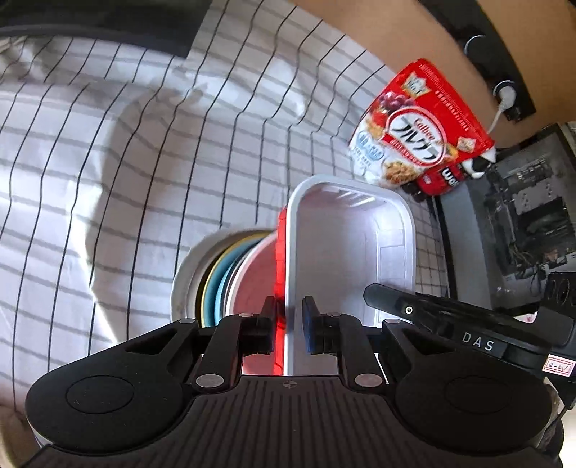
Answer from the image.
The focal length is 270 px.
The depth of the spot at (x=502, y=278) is 48.2 cm.
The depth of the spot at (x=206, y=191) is 32.6 cm.
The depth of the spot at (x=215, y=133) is 35.9 cm.
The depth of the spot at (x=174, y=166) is 30.9 cm.
